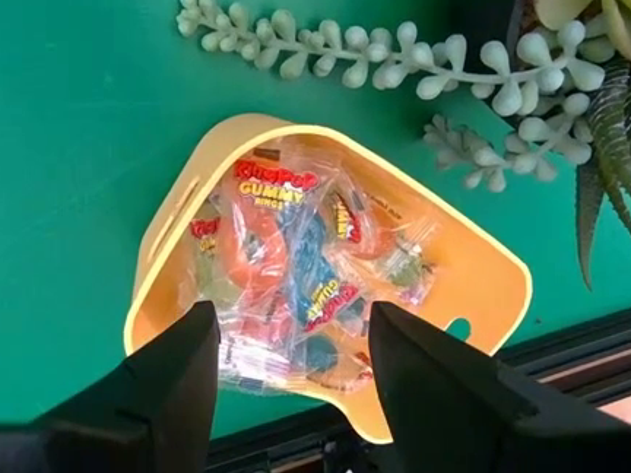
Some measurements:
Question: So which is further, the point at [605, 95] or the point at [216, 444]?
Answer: The point at [216, 444]

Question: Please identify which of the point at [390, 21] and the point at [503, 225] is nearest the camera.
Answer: The point at [390, 21]

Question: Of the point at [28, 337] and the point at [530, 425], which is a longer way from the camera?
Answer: The point at [28, 337]

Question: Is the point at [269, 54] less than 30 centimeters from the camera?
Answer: Yes

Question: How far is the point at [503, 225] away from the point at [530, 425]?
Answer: Approx. 22.7 centimeters

